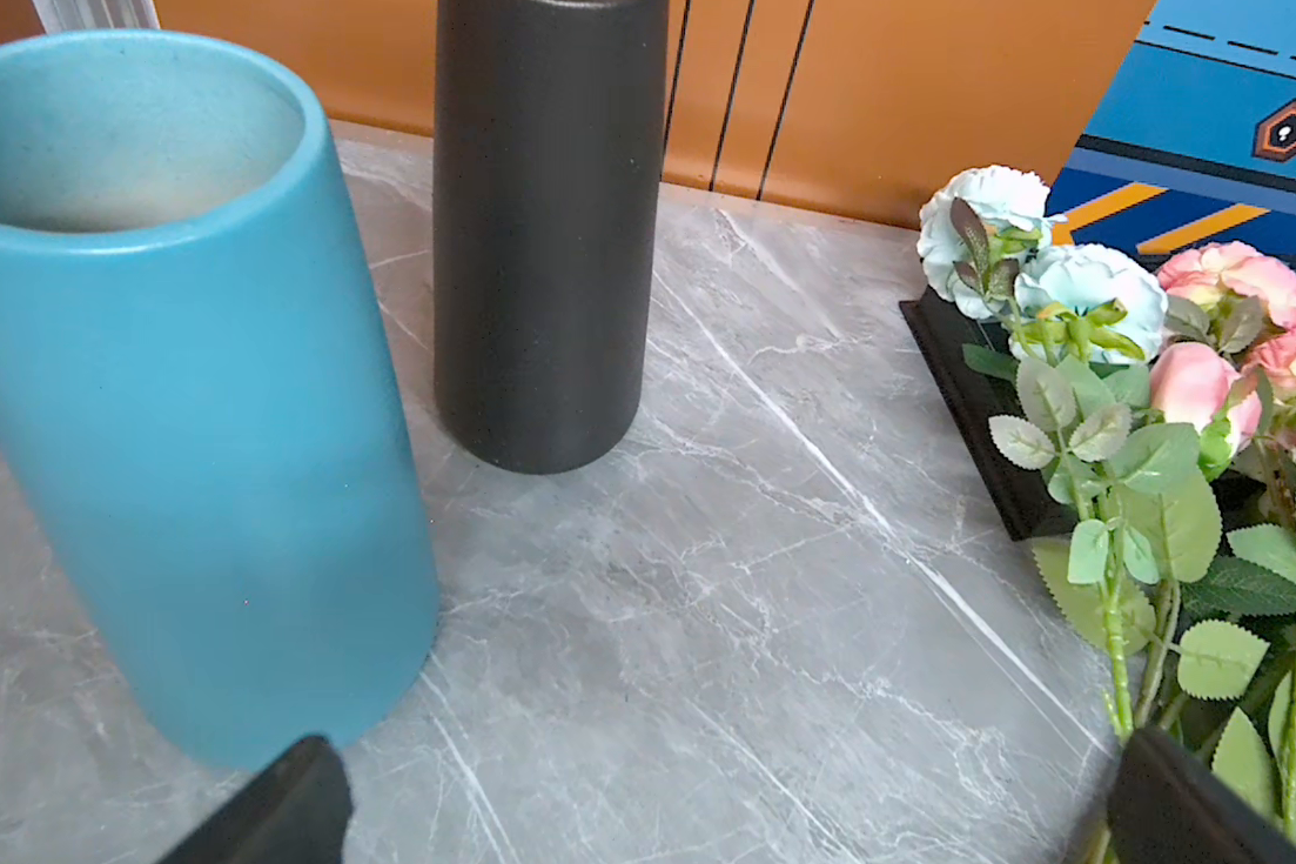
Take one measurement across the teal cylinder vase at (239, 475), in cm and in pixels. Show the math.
Physical size: about 21.5 cm
Edges: (53, 35), (351, 740)
Size in pixels = sqrt((351 - 53)^2 + (740 - 35)^2) = 765 px
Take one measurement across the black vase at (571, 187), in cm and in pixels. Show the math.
Physical size: about 7.7 cm
Edges: (433, 183), (658, 190)
Size in pixels = sqrt((658 - 433)^2 + (190 - 183)^2) = 225 px
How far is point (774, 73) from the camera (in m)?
0.509
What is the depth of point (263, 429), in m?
0.171
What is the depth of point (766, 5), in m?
0.479
